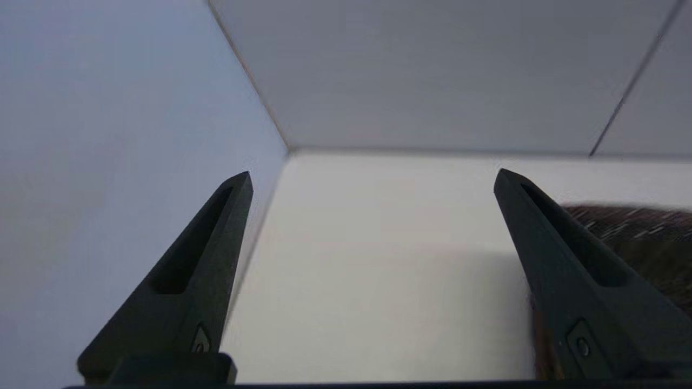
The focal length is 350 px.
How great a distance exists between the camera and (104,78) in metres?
0.275

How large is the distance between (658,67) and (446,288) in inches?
11.41

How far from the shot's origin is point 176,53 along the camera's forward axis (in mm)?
335

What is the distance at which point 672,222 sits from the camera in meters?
0.278

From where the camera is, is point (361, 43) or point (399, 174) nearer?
point (361, 43)

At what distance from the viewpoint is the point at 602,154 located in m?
0.420

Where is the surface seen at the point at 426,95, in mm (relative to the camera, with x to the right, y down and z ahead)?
(86, -119, 402)

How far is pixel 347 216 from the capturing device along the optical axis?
464 millimetres

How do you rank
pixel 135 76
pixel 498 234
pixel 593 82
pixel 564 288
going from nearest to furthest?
pixel 564 288
pixel 135 76
pixel 593 82
pixel 498 234

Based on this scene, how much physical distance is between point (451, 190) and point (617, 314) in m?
0.393

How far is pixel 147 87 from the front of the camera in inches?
12.25

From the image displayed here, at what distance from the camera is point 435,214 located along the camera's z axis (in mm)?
438

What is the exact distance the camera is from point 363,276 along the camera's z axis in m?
0.413

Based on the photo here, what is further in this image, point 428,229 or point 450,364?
point 428,229

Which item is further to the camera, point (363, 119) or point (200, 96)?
point (363, 119)

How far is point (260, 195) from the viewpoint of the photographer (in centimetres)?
48.8

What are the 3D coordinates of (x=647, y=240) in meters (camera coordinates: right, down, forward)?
(0.258, 0.036, 0.301)

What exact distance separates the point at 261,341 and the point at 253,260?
105 mm

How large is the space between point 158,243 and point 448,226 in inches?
12.55

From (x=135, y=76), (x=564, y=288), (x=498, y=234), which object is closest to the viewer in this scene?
(x=564, y=288)

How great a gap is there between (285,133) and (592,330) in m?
0.486

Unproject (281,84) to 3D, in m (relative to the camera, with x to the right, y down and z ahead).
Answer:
(-0.087, -0.144, 0.433)

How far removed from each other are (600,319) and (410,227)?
14.40 inches
